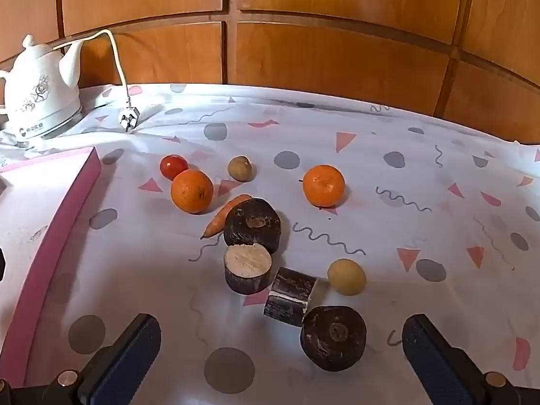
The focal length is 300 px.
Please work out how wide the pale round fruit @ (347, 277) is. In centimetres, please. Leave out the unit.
3.0

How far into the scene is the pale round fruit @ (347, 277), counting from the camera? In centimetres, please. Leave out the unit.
20.5

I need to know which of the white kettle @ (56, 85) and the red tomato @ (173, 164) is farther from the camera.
white kettle

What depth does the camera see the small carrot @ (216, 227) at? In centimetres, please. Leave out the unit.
24.8

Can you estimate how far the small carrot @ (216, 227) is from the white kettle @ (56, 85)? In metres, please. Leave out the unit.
0.409

